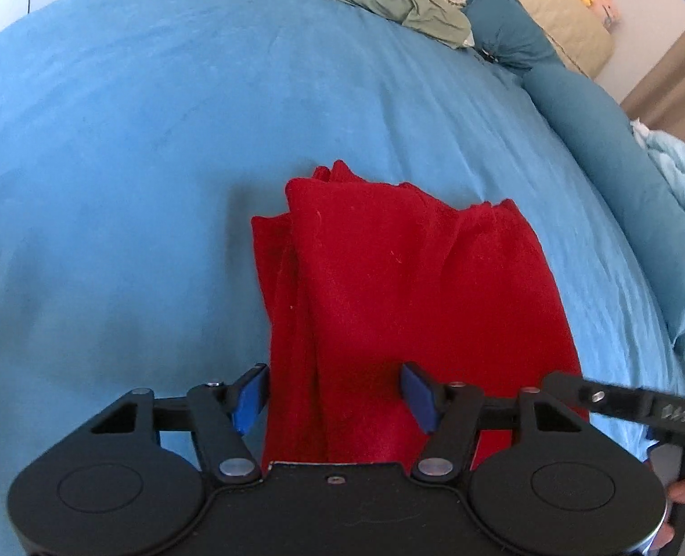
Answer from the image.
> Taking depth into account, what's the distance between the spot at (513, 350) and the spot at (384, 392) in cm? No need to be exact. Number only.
9
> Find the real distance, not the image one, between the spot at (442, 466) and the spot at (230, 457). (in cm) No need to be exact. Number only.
4
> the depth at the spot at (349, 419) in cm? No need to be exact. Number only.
13
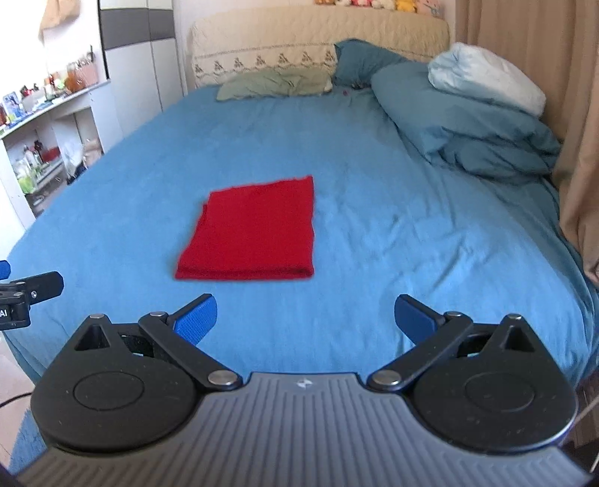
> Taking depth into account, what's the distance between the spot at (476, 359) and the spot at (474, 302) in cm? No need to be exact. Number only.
40
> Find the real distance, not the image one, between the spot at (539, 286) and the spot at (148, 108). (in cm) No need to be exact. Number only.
197
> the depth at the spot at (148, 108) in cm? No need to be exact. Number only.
140
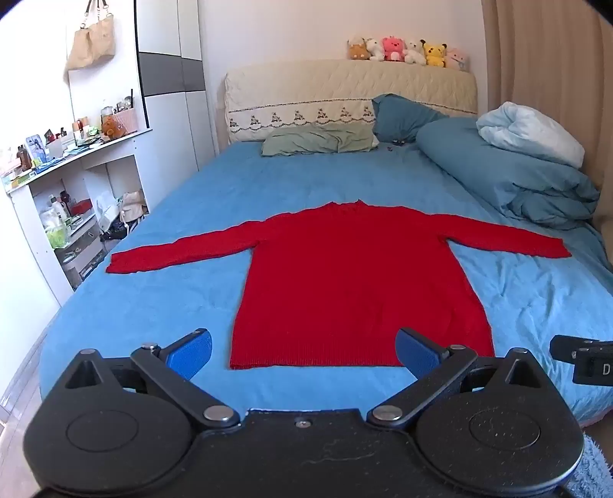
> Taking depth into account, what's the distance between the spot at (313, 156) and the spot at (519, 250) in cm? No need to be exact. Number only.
111
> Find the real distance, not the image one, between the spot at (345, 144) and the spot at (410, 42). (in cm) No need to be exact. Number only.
111
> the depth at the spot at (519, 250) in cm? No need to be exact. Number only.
58
